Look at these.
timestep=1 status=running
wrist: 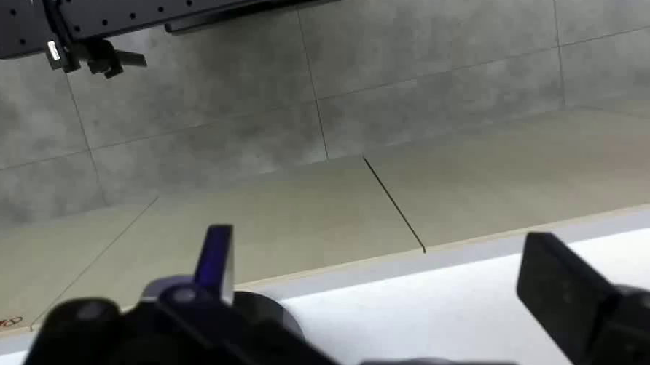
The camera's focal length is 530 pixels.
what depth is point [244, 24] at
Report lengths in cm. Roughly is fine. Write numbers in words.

One hundred thirty-three centimetres.

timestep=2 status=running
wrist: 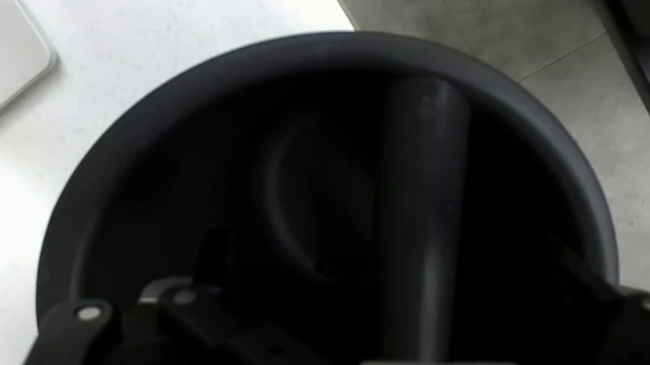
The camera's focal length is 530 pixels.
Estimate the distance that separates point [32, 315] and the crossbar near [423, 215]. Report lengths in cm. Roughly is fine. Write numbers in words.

Thirty-three centimetres.

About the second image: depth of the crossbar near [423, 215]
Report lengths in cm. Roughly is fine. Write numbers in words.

Sixteen centimetres.

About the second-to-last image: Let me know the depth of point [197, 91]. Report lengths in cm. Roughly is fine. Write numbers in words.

One hundred thirty-six centimetres.

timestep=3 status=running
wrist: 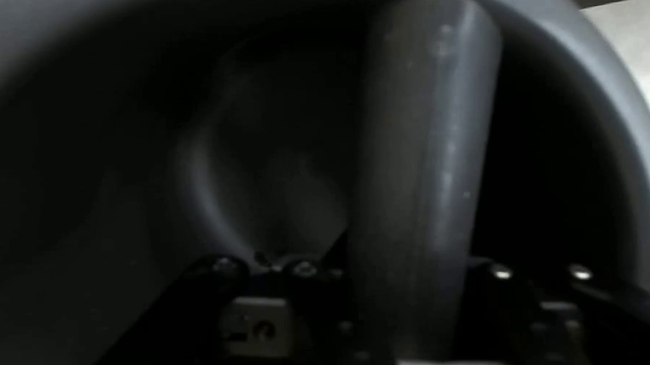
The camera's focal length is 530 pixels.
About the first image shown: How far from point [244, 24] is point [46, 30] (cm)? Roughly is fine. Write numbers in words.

Eighty-four centimetres.

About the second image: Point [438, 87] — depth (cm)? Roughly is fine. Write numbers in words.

Fifteen centimetres.

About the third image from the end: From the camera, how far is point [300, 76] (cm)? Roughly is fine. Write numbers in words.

One hundred thirty-six centimetres.

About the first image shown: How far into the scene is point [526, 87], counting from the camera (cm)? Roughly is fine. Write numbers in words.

One hundred forty centimetres.

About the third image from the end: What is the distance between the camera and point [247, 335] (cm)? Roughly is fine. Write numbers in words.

Nine centimetres.

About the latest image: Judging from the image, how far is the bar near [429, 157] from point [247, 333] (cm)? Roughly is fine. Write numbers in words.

Five centimetres.

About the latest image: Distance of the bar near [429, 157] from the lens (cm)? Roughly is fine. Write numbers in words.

Eleven centimetres.

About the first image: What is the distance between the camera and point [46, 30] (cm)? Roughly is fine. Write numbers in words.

Fifty-three centimetres.

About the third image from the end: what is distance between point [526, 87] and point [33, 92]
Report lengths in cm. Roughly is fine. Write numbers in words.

One hundred twenty-seven centimetres.

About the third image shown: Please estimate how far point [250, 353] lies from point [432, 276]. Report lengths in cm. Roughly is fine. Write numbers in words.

Four centimetres.

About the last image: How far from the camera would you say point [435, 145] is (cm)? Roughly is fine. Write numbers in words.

Eleven centimetres.

